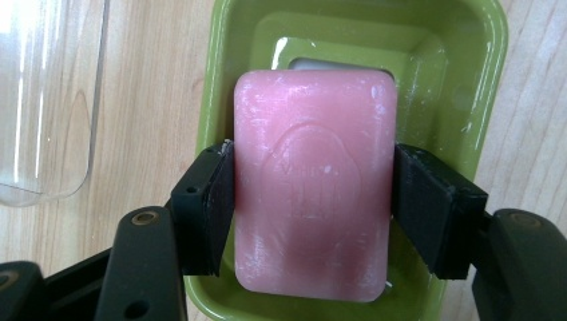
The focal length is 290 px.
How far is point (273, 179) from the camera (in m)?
0.080
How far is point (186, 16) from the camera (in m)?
0.135
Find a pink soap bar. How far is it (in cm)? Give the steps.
Position in the image: (316, 117)
Edges: (305, 295), (317, 71)
Apparent size = √((317 − 305)² + (295 − 71)²) = 224 px
Real size ≈ 6.3 cm
Distance = focal length × real size ÷ apparent size = 290 × 6.3 ÷ 224 = 8.2 cm
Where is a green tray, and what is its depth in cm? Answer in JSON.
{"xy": [433, 40], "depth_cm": 10.3}
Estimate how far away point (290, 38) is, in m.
0.117
